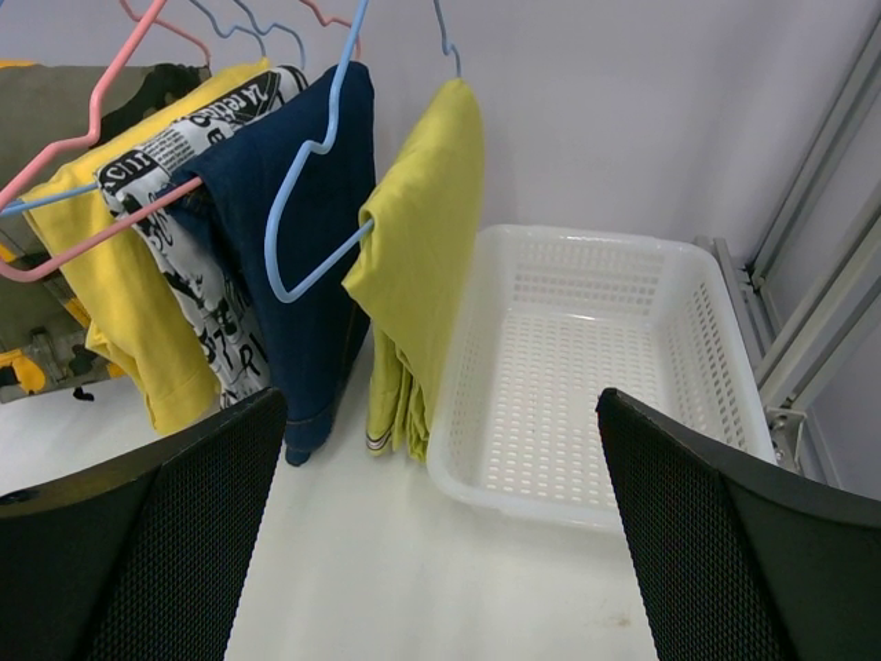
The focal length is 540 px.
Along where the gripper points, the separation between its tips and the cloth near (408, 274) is 14.0 cm.
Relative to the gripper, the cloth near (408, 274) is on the left.
